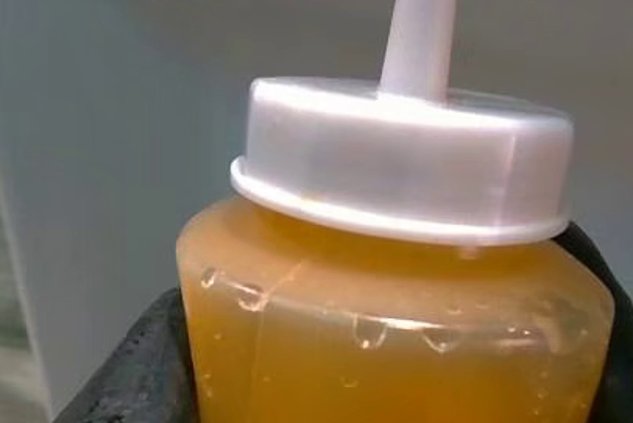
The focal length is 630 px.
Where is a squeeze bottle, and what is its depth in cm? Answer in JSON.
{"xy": [396, 333], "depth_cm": 5.6}
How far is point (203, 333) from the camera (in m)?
0.064
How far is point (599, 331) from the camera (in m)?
0.062
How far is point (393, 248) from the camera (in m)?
0.061
